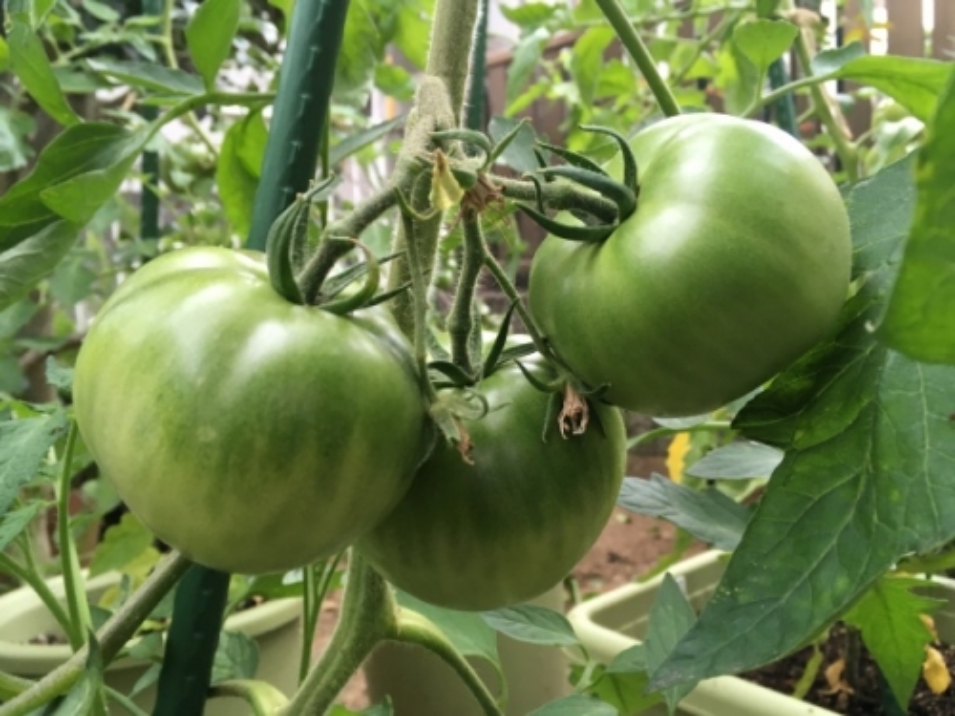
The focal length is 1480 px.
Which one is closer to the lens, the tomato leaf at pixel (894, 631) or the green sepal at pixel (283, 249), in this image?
green sepal
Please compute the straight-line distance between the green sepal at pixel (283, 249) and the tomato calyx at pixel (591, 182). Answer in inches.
3.0
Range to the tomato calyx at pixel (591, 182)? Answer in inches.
14.2
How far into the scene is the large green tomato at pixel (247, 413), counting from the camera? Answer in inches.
13.2
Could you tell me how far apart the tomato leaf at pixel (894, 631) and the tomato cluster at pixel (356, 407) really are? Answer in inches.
11.5
